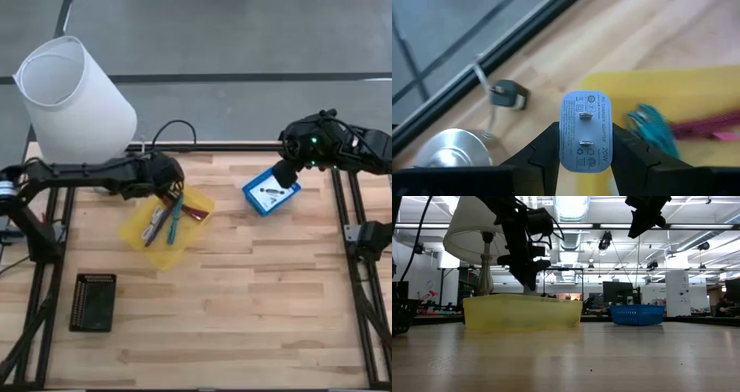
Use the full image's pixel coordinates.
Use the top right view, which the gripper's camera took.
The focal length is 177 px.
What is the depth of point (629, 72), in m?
0.22
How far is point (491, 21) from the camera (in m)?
1.41
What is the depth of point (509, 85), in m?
0.21
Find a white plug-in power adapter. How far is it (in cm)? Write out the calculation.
Position in the image: (585, 132)
Edge pixels: (585, 90), (585, 172)
Size in the image = 172 − 90 = 82 px
Actual size ≈ 4.2 cm
Distance from the camera = focal length × actual size ÷ size in the image = 177 × 4.2 ÷ 82 = 9.1 cm
